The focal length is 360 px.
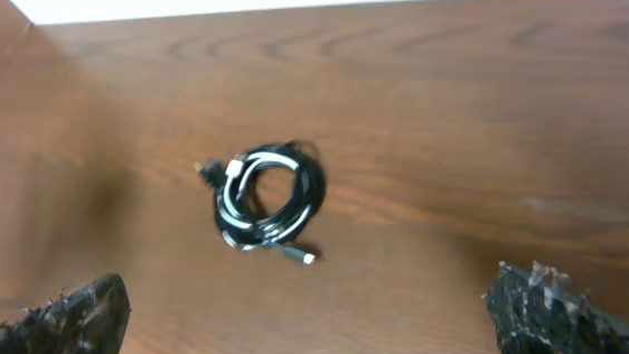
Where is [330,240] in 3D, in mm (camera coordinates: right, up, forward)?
(16, -62, 357)

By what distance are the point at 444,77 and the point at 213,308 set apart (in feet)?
1.16

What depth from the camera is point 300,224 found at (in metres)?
0.36

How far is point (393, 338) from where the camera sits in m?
0.30

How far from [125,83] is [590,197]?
64.7 centimetres

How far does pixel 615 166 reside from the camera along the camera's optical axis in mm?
322

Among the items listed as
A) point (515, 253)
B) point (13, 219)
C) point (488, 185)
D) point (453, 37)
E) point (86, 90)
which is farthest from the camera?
point (86, 90)

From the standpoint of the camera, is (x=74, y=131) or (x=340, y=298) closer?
(x=340, y=298)

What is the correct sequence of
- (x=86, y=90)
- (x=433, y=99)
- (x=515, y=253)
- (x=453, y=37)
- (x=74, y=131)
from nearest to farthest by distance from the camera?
(x=515, y=253), (x=433, y=99), (x=453, y=37), (x=74, y=131), (x=86, y=90)

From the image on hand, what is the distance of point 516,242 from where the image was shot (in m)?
0.31

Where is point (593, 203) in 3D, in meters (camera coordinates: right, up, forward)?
(0.234, -0.022, 0.311)

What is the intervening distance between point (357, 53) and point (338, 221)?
240 mm

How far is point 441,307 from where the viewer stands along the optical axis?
0.30 metres

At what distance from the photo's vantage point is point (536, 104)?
1.225 ft

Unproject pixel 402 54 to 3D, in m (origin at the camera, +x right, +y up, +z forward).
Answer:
(0.110, 0.154, 0.459)

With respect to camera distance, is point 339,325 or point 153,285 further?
point 153,285

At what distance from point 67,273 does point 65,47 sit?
550 mm

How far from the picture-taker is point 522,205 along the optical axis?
0.33 m

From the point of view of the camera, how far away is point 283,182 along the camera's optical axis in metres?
0.41

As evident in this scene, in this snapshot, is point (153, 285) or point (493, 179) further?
point (153, 285)

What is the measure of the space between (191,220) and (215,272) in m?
0.08

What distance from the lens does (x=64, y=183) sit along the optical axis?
510 millimetres

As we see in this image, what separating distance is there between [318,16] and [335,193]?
1.010ft
